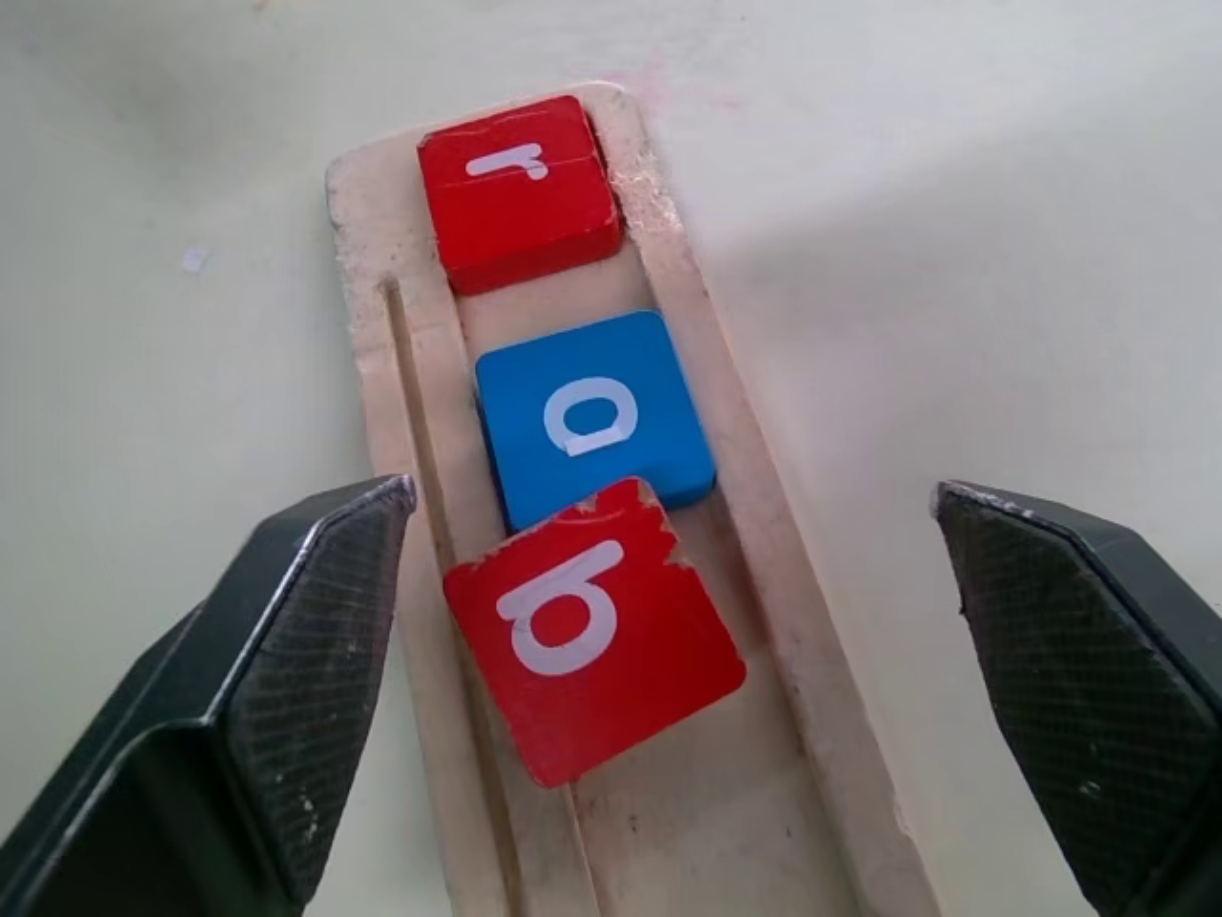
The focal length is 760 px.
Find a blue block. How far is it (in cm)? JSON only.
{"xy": [587, 405], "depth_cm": 11.9}
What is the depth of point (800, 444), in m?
0.125
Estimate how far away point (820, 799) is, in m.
0.103
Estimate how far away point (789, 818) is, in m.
0.103
